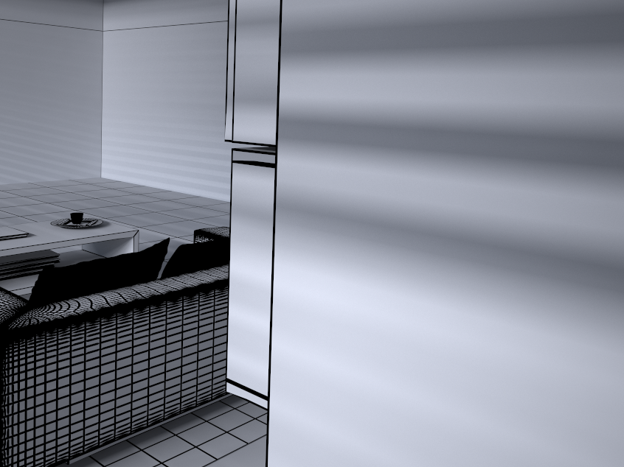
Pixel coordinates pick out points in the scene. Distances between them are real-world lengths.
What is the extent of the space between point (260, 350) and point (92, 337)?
133cm

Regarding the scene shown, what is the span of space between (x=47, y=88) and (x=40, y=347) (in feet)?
25.9

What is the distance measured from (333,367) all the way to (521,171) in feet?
0.99

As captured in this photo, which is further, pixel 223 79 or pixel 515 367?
pixel 223 79

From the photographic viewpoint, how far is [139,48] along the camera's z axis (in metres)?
8.94

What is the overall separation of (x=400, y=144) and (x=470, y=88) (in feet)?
0.29

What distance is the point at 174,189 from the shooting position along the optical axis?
8756 mm

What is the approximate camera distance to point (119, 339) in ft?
7.56

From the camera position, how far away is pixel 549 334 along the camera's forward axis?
0.55 metres

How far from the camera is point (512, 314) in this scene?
0.57 m

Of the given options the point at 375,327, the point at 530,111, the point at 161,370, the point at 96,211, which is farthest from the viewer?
the point at 96,211

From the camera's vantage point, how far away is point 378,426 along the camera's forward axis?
688 millimetres

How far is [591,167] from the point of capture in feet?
1.67

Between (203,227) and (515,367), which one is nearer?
(515,367)

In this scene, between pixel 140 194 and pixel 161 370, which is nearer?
pixel 161 370

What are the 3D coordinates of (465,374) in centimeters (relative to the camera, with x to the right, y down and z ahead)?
(14, 13, 61)

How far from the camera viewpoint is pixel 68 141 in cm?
943

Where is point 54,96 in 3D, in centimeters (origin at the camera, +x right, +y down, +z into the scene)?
(-368, -196, 912)

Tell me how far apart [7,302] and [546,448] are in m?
2.10

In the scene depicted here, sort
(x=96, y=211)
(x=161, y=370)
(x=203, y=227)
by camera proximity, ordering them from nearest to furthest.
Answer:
(x=161, y=370)
(x=203, y=227)
(x=96, y=211)

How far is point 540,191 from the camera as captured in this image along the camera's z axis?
0.54 metres

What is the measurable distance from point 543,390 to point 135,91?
9.21 m

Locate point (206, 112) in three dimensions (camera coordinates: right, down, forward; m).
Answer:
(-1.35, -1.54, 8.14)
